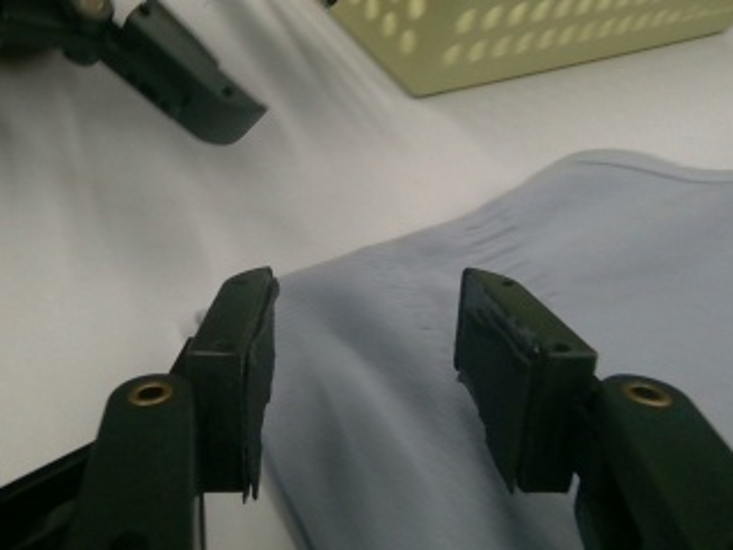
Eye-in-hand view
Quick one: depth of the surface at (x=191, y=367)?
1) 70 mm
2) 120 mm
1

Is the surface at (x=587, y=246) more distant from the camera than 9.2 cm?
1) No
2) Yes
2

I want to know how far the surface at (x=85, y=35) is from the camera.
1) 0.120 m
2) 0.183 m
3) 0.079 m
1

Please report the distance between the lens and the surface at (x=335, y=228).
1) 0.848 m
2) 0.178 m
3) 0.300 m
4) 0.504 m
2

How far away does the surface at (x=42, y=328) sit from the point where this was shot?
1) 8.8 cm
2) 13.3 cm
2

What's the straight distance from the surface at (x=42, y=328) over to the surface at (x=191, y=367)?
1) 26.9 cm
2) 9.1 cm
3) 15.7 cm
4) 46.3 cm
2

